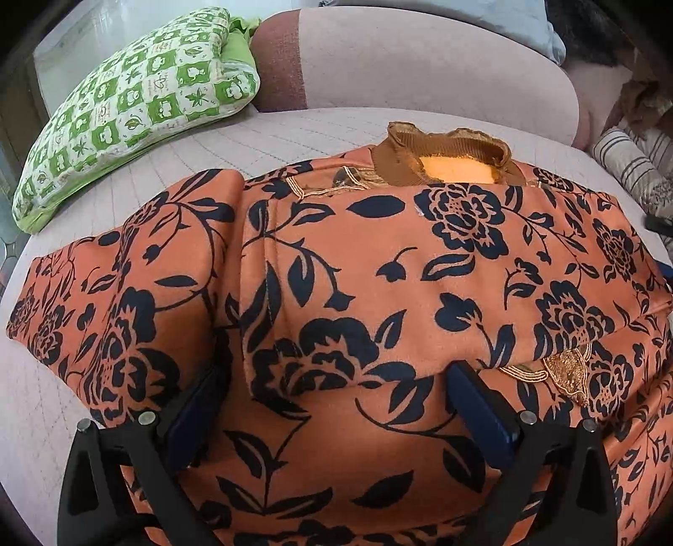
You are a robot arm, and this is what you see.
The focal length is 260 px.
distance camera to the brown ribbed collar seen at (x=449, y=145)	8in
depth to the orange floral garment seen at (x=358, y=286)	4in
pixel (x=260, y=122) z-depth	12in
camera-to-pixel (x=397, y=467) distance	3in
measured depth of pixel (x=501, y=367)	4in
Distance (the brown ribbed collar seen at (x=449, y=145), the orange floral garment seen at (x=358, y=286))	7in
